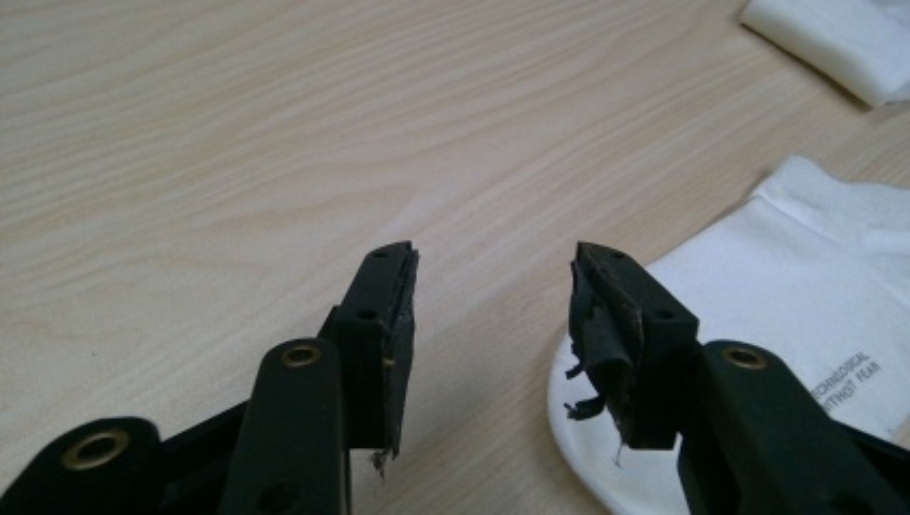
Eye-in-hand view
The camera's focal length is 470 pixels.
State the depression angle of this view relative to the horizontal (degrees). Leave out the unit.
59
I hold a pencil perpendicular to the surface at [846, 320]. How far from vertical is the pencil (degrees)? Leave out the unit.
1
